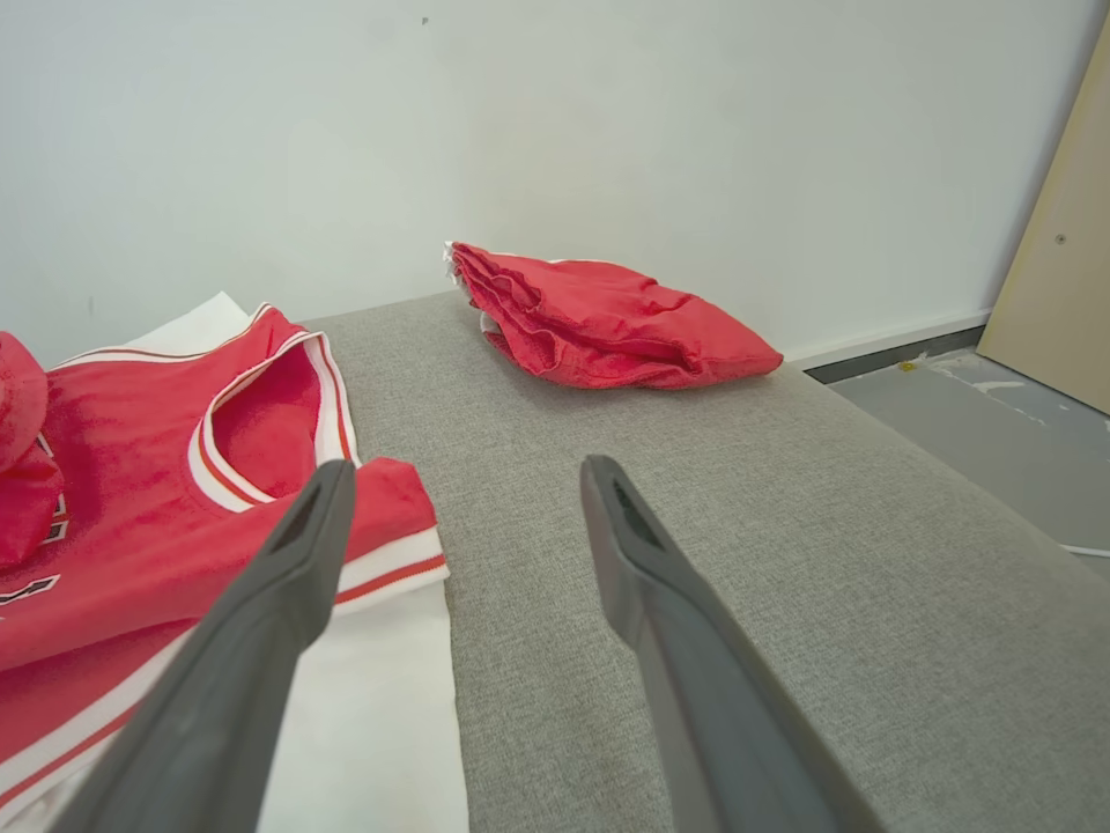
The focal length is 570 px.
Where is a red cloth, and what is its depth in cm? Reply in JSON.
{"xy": [602, 331], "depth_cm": 29.4}
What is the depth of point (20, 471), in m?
0.222
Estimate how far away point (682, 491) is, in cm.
24.9
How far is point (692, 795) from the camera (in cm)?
6.4
